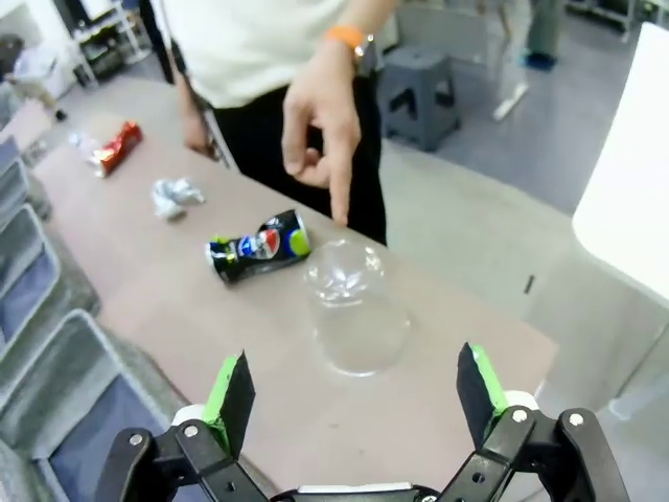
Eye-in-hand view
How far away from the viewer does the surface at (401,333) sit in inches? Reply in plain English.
Roughly 13.9 inches.
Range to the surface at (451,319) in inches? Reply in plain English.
13.8 inches, roughly.
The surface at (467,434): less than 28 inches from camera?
Yes
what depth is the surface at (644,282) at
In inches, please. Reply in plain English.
12.7 inches from the camera.
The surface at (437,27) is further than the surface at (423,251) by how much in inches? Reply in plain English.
It's 34.6 inches farther away.
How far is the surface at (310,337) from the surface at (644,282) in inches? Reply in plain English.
Straight line: 14.7 inches.
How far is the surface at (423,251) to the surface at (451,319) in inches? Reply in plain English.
That's roughly 47.9 inches.
